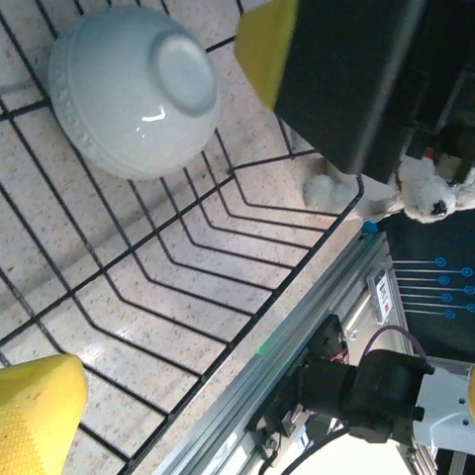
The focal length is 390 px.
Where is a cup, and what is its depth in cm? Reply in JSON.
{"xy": [137, 89], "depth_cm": 21.6}
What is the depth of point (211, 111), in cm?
25.6
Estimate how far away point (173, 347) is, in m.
0.33
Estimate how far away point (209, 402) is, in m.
0.36
